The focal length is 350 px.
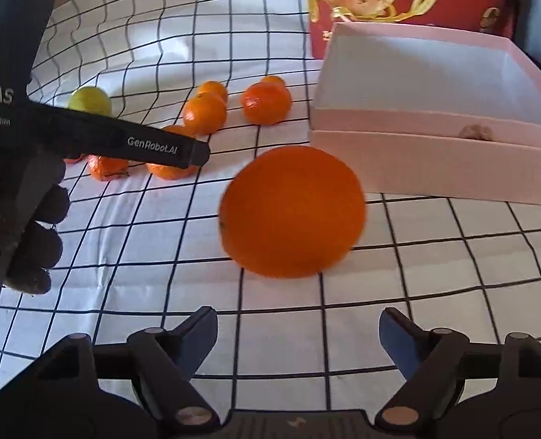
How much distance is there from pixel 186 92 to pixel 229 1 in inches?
5.97

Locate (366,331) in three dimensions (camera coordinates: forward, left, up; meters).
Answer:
(0.174, -0.050, -0.059)

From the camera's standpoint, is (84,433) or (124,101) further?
(124,101)

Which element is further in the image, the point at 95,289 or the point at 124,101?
the point at 124,101

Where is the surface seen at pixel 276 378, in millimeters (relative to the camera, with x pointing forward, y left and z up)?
(165, -2, -80)

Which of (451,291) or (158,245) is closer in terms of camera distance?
(451,291)

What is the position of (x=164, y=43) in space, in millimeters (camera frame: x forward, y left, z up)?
(399, 139, 227)

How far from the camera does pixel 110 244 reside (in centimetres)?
25.1

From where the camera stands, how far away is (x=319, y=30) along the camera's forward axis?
15.31 inches

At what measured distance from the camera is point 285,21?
0.415 metres

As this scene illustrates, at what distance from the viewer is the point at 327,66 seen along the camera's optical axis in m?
0.267

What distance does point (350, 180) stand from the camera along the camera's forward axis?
17.4 centimetres

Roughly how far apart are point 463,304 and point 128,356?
17.2 cm

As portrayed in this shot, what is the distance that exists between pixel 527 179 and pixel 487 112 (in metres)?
0.132

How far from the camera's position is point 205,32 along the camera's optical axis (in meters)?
0.399

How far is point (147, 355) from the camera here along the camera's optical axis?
78 millimetres

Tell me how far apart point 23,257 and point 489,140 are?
0.277 metres

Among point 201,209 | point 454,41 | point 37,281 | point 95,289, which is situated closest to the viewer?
point 37,281

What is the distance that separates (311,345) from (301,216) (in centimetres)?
6.8

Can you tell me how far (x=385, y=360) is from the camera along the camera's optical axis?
0.161m

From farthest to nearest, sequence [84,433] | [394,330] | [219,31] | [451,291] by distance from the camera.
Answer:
1. [219,31]
2. [451,291]
3. [394,330]
4. [84,433]

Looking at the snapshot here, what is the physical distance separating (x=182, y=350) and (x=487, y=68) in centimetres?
39.8

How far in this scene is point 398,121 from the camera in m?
0.196
